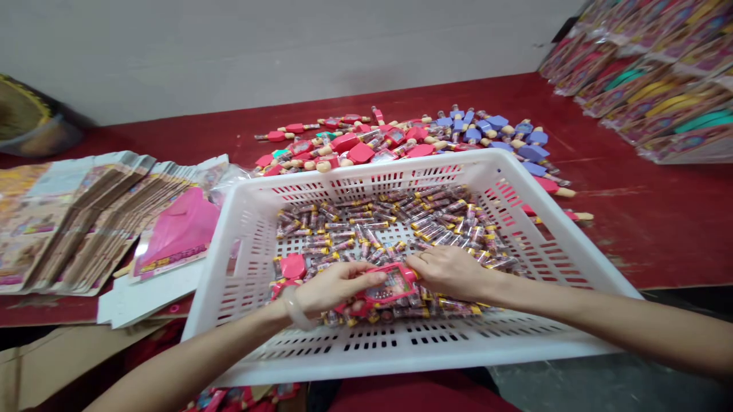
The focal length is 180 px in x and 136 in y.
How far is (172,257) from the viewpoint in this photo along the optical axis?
49.3 centimetres

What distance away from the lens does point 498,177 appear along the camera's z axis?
0.398 m

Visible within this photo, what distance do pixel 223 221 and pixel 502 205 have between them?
0.588 m

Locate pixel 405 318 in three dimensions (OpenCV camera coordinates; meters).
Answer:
(0.087, 0.294, 0.358)

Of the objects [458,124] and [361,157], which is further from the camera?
[458,124]

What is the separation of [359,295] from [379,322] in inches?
7.26

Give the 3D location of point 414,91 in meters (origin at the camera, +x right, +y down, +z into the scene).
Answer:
(0.258, -0.740, 0.879)

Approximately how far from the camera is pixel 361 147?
1.469ft

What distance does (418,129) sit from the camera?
57.5cm

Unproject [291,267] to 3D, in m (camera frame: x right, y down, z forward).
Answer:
(-0.237, 0.275, 0.612)

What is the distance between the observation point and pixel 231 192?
374 millimetres

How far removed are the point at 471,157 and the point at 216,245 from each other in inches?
21.86

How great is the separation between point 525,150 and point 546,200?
0.397 m

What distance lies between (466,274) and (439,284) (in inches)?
1.45

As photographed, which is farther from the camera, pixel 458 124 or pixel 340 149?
pixel 458 124

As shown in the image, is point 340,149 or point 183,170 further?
point 183,170

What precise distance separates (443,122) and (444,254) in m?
0.713

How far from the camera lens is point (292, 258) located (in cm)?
61.9

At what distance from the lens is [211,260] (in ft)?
1.007

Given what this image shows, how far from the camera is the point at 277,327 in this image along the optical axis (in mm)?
201

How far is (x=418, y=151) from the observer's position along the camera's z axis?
48.4cm
